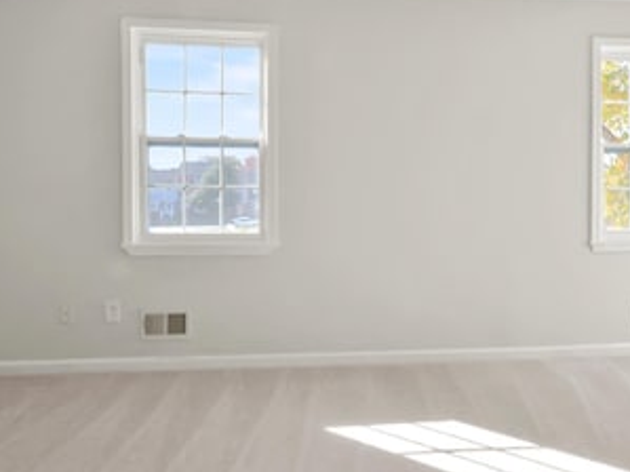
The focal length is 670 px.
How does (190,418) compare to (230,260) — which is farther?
(230,260)

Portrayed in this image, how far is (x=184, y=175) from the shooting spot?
4913 mm

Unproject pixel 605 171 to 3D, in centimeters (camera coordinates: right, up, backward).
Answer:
(225, 50, -494)

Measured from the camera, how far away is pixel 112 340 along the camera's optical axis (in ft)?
16.0

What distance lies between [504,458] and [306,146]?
2.56 metres

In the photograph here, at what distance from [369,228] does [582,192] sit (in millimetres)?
1634

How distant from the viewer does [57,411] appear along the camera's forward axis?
4.07 meters

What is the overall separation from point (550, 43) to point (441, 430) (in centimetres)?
297

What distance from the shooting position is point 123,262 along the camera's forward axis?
484 centimetres

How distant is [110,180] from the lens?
189 inches

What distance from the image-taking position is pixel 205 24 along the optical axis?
4.73 m

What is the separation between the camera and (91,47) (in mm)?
4726

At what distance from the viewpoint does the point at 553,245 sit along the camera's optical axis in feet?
16.0

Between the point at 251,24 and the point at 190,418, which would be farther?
the point at 251,24

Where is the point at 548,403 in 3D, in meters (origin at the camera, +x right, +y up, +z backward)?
(1.38, -0.98, -3.88)

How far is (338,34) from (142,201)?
1.80m

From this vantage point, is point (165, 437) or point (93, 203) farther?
point (93, 203)

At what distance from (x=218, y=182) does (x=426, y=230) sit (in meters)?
1.54

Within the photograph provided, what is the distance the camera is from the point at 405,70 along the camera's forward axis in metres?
4.79

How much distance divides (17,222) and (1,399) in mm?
1158

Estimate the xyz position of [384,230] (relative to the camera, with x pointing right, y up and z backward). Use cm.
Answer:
(52, 5, -487)
